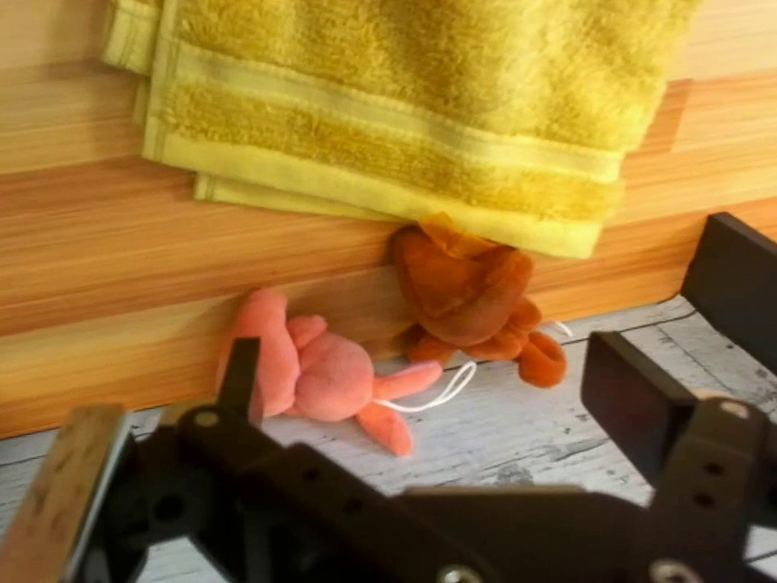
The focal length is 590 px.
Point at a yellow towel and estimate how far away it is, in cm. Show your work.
Location: (426, 105)
Endpoints: (144, 129), (646, 129)
Size in the image = 646 - 144 = 502 px
Real size ≈ 16.0 cm
Depth = focal length · real size / size in the image = 590 · 16.0 / 502 = 18.8 cm
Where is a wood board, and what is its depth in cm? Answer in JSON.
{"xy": [12, 242], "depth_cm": 19.5}
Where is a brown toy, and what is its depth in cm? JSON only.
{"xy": [458, 295], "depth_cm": 21.6}
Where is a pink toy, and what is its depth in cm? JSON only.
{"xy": [333, 376], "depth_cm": 22.3}
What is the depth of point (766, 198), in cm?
26.1
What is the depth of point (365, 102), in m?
0.182
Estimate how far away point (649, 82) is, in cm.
18.9
